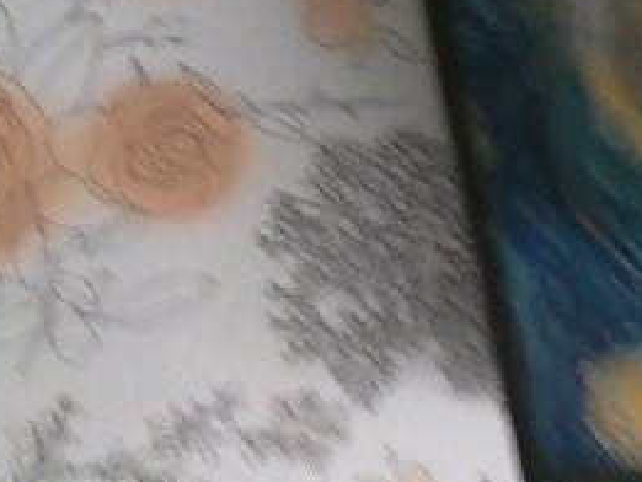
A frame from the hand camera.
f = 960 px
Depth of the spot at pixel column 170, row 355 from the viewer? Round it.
20 cm
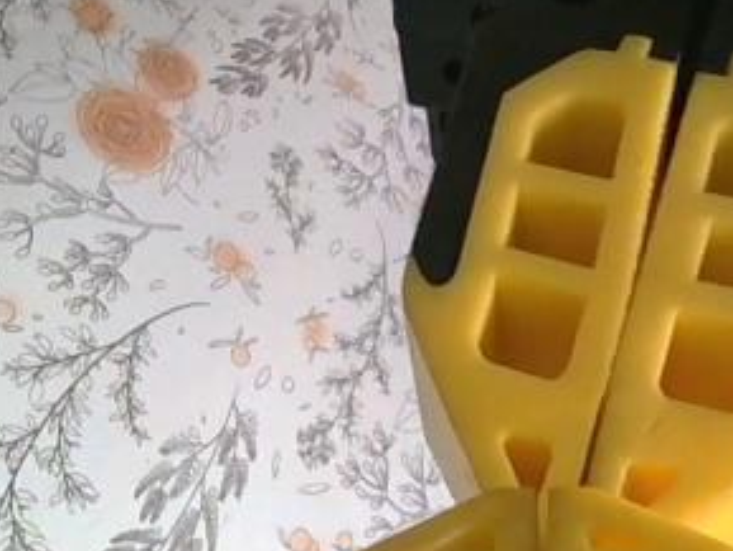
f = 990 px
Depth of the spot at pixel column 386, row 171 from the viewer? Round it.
50 cm
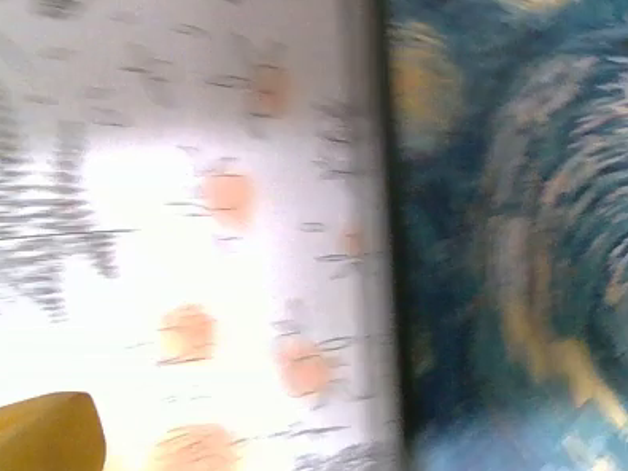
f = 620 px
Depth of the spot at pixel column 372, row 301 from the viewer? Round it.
19 cm
